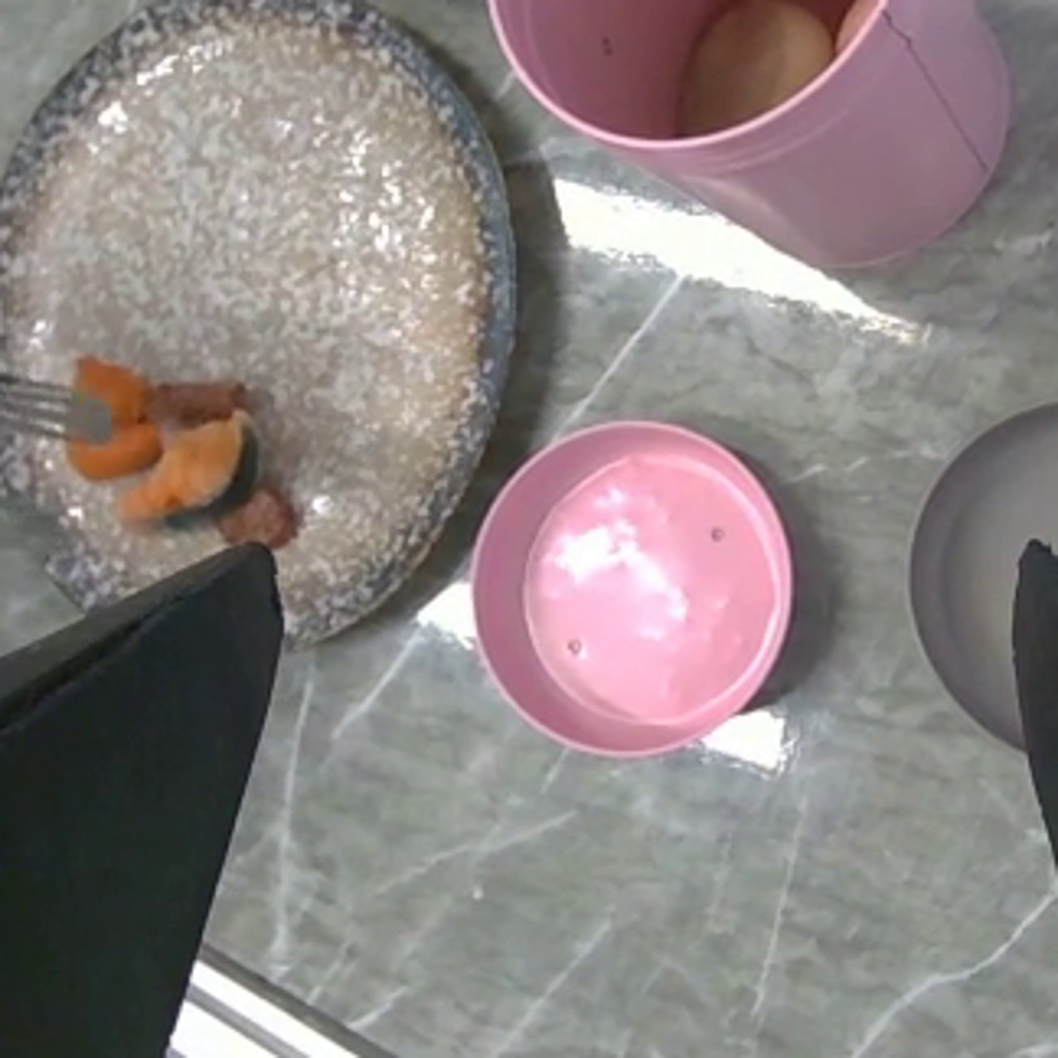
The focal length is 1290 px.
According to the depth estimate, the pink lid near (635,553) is 0.453 meters from the camera.
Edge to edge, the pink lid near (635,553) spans 0.110 meters.
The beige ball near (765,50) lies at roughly 0.409 meters from the camera.
